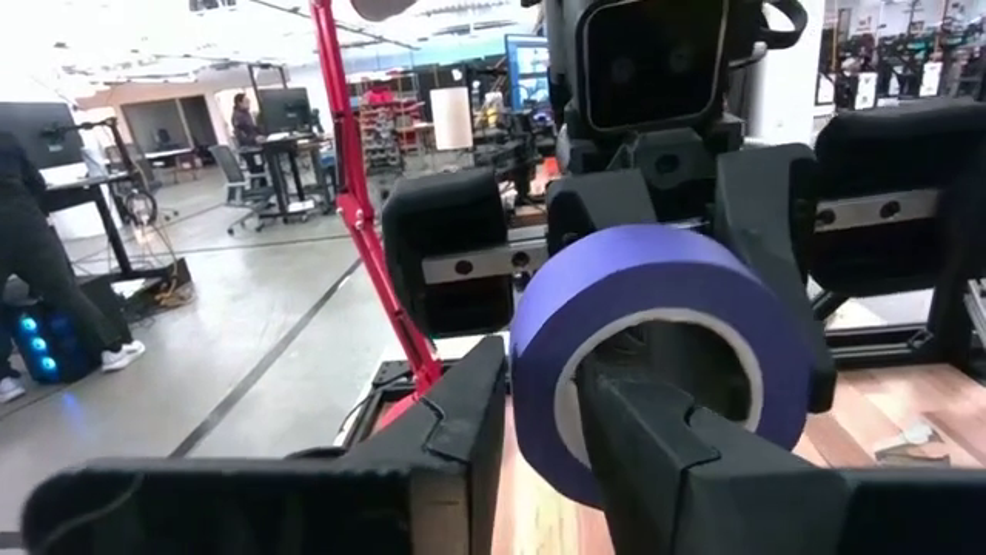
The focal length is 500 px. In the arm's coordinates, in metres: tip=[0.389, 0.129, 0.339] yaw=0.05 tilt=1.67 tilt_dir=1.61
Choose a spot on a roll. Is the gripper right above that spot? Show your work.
Roll: at (663, 293)
Where the gripper would land: (542, 368)
Offset right in the image ≈ 0.023 m
Offset up in the image ≈ -0.012 m (measured parallel to the ground, though from here the point appears above the landing spot)
Image right, in the arm's axes = (cos(yaw), sin(yaw)) = (cos(0.05), sin(0.05)) = (0.999, 0.050)
Image up, in the arm's axes = (-sin(yaw), cos(yaw)) = (-0.050, 0.999)
Move = offset right × image right + offset up × image up = 0.023 × (0.999, 0.050) + (-0.012) × (-0.050, 0.999) = (0.024, -0.011) m
Goal = tip + move = (0.389, 0.129) + (0.024, -0.011) = (0.413, 0.118) m
Distance to move = √(0.024² + (-0.011)²) = 0.026 m
Lined up (within 0.02 m)? 0.026 ≥ 0.02, so no
